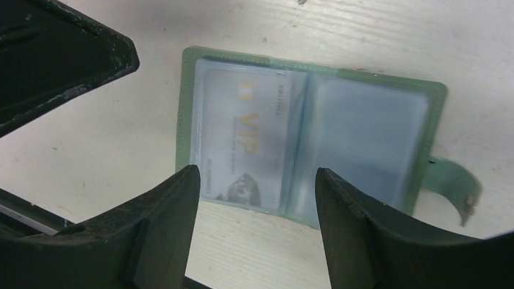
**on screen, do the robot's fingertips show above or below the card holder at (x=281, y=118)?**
Below

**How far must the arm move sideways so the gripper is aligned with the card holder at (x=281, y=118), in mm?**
Right: 15 millimetres

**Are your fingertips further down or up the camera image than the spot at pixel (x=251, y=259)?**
Up

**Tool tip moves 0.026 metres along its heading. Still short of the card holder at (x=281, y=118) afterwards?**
Yes

